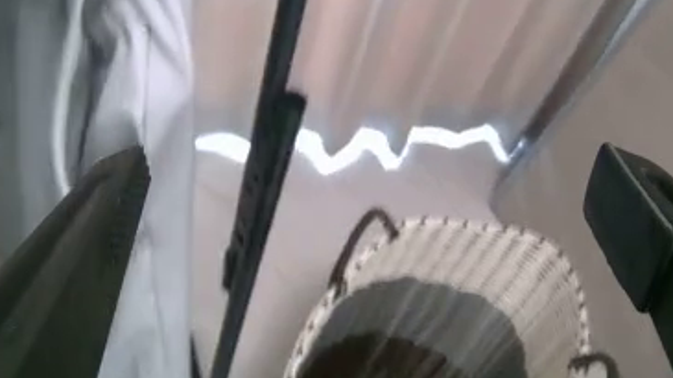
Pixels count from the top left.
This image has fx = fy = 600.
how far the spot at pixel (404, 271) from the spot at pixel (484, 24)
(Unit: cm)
74.2 centimeters
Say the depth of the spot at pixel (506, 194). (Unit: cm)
162.7 centimeters
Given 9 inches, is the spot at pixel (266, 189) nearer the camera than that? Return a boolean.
false
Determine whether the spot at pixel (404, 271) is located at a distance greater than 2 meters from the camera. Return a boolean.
false
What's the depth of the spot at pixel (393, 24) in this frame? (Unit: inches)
52.3 inches
